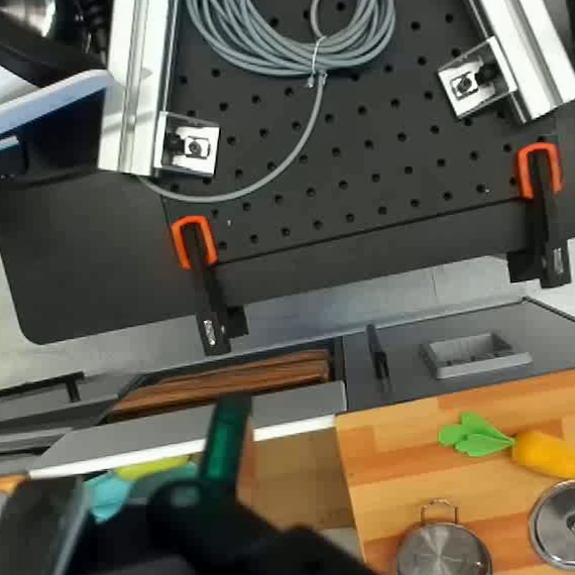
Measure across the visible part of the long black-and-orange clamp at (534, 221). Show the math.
True size ≈ 10.4 cm
Edges: (529, 145), (540, 286)
Size in the image = √((540 − 529)² + (286 − 145)²) = 141 px
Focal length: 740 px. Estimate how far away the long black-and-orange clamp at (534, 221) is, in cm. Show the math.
Distance = focal length × true size / size in the image = 740 × 10.4 / 141 = 54.6 cm
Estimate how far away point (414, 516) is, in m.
0.740
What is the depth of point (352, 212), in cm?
56.5
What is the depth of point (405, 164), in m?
0.556
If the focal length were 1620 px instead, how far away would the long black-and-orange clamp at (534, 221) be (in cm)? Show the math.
Distance = focal length × true size / size in the image = 1620 × 10.4 / 141 = 119.5 cm
